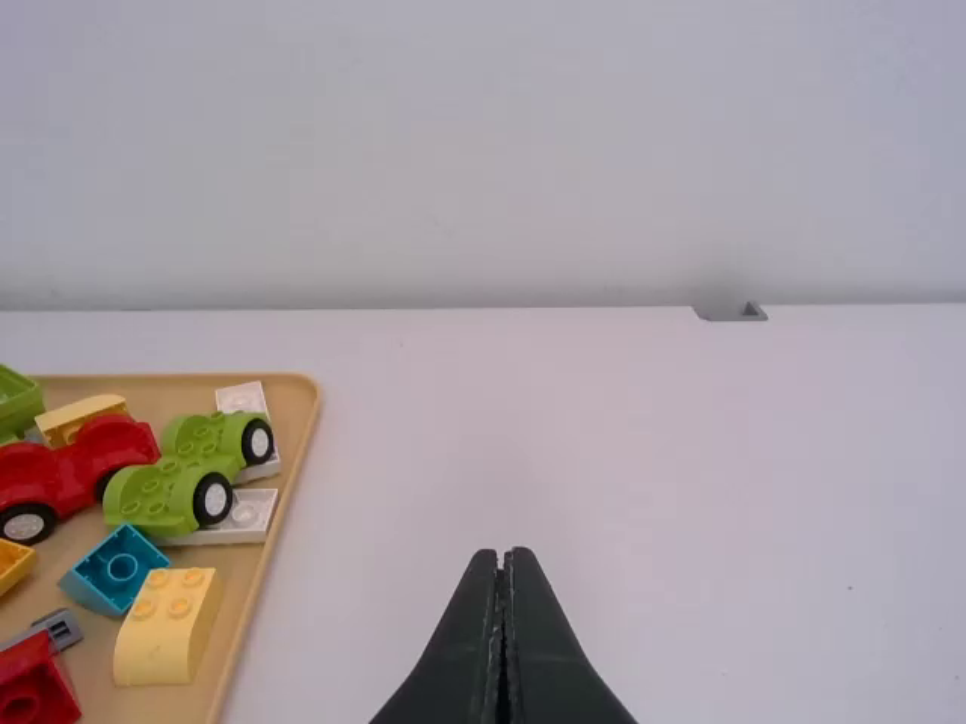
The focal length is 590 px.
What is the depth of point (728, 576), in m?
0.314
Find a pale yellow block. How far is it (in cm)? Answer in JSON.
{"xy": [165, 628], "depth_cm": 26.2}
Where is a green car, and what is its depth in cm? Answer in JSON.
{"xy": [180, 480], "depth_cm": 30.8}
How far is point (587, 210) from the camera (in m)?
0.549
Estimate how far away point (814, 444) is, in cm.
40.3
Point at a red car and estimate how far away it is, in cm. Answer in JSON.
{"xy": [67, 472], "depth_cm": 34.0}
